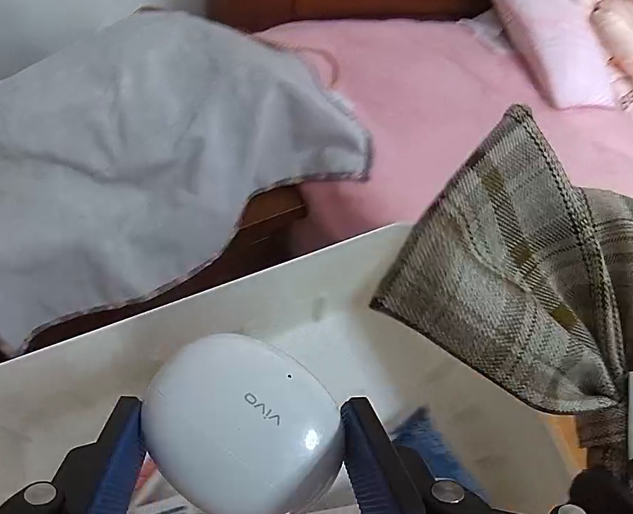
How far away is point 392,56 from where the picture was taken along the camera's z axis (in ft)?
2.260

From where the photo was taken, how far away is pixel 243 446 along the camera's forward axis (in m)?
0.103

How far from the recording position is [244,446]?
0.103 m

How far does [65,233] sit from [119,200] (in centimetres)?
7.1

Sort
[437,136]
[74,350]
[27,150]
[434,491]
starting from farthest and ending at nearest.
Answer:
1. [437,136]
2. [27,150]
3. [74,350]
4. [434,491]

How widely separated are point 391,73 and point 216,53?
0.982 ft

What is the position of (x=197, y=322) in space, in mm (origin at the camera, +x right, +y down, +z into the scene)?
(-65, 36, 234)

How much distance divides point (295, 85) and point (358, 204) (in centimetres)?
15.7

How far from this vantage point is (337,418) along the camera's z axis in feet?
0.376

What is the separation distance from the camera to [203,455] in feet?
0.330

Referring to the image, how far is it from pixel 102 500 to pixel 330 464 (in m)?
0.060

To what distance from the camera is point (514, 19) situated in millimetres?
733

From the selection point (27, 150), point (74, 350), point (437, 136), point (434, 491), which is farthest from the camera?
point (437, 136)

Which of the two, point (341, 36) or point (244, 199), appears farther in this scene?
point (341, 36)

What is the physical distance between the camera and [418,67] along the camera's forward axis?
0.693 meters

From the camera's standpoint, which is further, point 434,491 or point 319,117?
point 319,117

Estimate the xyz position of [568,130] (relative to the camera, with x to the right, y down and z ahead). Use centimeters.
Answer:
(49.1, -24.6, 72.0)

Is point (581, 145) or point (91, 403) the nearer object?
point (91, 403)

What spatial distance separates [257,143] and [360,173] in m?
0.127

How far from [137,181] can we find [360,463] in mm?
435

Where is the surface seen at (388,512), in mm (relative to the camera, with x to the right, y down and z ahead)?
(17, 51, 78)

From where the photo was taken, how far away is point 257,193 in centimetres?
51.1

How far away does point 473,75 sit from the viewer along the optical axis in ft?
2.392
